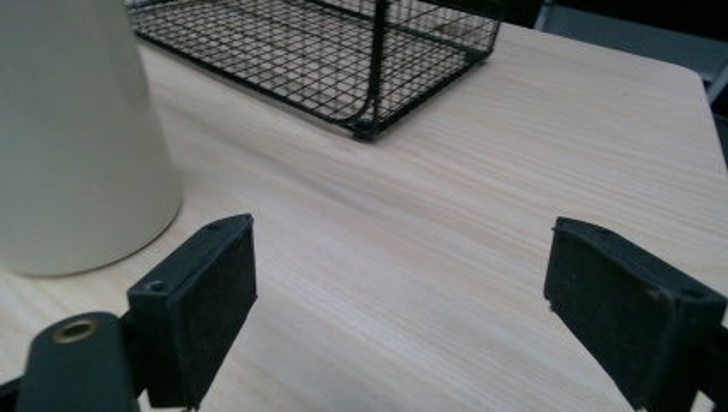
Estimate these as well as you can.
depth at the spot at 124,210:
15 cm.
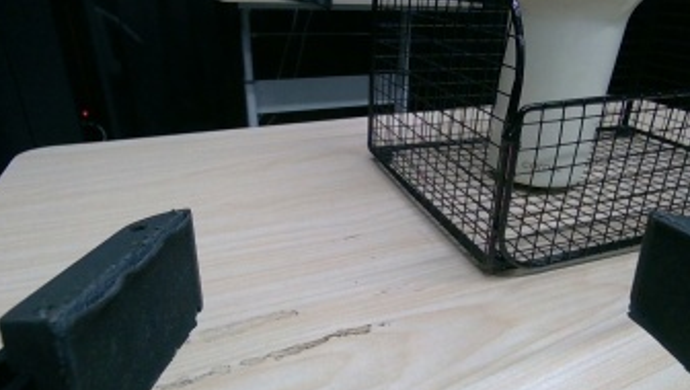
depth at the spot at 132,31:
177 cm.
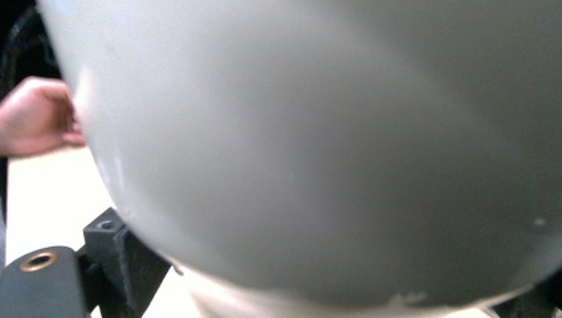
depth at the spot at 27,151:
35 cm.
